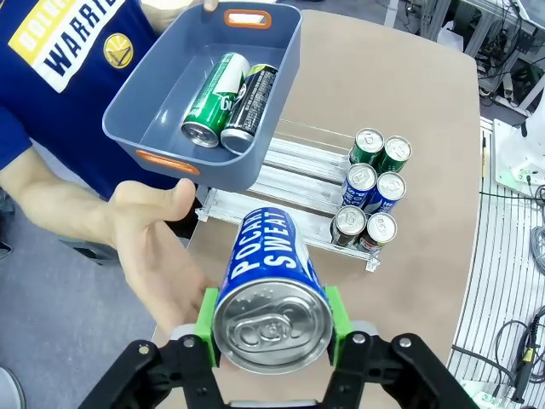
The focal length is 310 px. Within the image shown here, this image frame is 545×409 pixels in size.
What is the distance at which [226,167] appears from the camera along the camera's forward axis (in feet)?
1.06

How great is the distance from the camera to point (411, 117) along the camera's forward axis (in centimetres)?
69.6

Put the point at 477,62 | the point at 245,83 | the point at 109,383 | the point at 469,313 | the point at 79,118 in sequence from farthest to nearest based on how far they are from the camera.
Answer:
the point at 477,62, the point at 469,313, the point at 79,118, the point at 245,83, the point at 109,383

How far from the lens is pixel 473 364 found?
59.9cm

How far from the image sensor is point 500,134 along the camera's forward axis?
795mm

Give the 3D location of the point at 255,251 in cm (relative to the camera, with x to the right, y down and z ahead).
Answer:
(-0.8, 2.0, 13.6)

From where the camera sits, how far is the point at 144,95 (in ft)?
1.29

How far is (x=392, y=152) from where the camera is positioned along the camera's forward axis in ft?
1.67

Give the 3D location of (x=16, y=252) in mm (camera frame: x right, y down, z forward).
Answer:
(-1812, 326, 1593)

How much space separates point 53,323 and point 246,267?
1.98 metres

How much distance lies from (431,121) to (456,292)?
0.42m

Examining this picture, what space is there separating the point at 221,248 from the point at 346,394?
22.17 inches

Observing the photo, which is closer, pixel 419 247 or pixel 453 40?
pixel 419 247

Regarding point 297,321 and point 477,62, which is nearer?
point 297,321

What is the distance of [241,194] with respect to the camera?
654 millimetres

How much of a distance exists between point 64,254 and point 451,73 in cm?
212.1

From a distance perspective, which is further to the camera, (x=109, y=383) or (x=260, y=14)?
(x=260, y=14)

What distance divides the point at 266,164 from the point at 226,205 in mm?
128

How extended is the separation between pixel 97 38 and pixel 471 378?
1.09m

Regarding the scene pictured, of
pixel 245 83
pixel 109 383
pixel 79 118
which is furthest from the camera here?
pixel 79 118

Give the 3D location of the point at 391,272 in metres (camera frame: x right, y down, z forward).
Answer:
(0.238, 0.134, 0.582)

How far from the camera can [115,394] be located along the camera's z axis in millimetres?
72

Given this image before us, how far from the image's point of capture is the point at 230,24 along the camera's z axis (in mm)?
440
